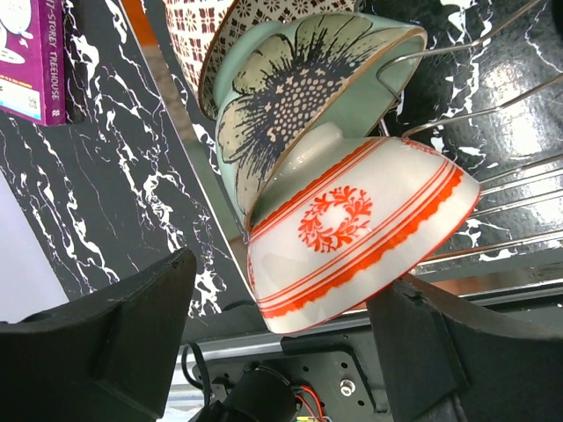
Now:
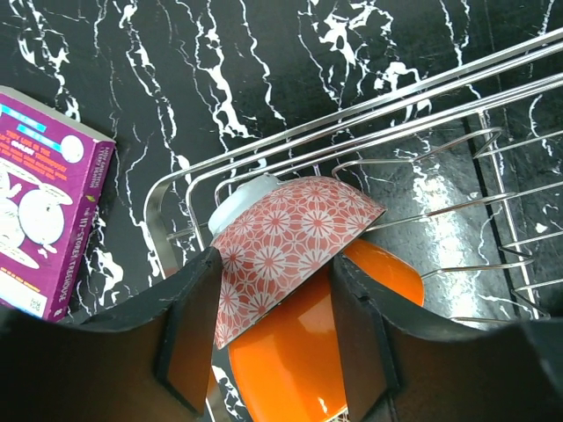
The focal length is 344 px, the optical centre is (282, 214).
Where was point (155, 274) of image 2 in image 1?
[124, 41]
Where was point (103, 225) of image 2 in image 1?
[71, 6]
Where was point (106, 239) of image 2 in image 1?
[78, 21]
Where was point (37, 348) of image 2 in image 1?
on the gripper
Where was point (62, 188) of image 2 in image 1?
out of view
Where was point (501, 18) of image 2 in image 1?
out of view
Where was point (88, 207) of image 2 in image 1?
out of view
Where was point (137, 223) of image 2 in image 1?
out of view
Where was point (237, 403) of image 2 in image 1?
on the gripper
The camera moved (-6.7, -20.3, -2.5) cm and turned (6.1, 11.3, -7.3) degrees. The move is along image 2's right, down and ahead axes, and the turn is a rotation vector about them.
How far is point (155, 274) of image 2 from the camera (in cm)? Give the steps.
In image 1: (124, 41)
Lens distortion: small
Corrected for the turn = (124, 41) rotated by (-6.1, -11.3, 7.3) degrees = (68, 45)
Parallax in y = 45 - 274 = -229 px
Pixels from centre = 45 - 214 = -169 px
Depth = (focal length * move down - pixels from centre * move ahead) / parallax = (344 * (-20.3) - (-169) * (-2.5)) / (-229) = (-6983.2 - 422.5) / (-229) = -7405.7 / (-229) = 32.3 cm
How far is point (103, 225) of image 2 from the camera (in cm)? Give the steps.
In image 1: (71, 6)
Lens distortion: small
Corrected for the turn = (71, 6) rotated by (-6.1, -11.3, 7.3) degrees = (13, -3)
Parallax in y = -3 - 225 = -228 px
Pixels from centre = -3 - 214 = -217 px
Depth = (focal length * move down - pixels from centre * move ahead) / parallax = (344 * (-20.3) - (-217) * (-2.5)) / (-228) = (-6983.2 - 542.5) / (-228) = -7525.7 / (-228) = 33.0 cm
